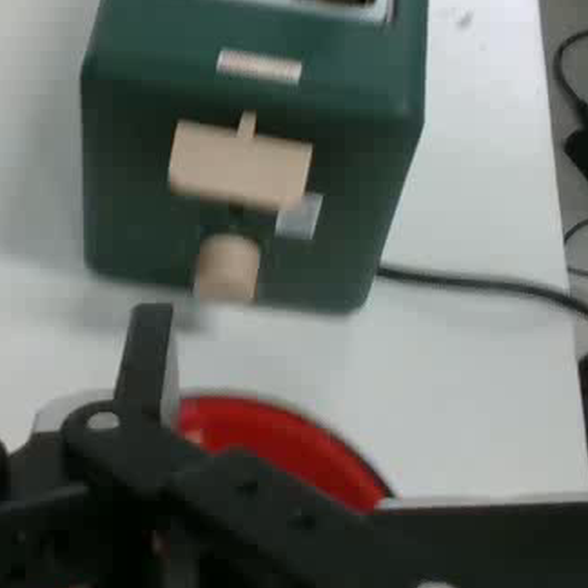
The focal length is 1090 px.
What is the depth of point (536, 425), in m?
0.493
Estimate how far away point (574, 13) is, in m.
1.383
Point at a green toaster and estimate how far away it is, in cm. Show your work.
Pixel: (254, 106)
Edge pixels: (95, 24), (425, 38)
Span in the image = √((425 − 95)² + (38 − 24)²) = 330 px
Actual span ≈ 12.1 cm
Depth = focal length × actual span / span in the image = 1090 × 12.1 / 330 = 40.0 cm
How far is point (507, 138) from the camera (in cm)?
57.9
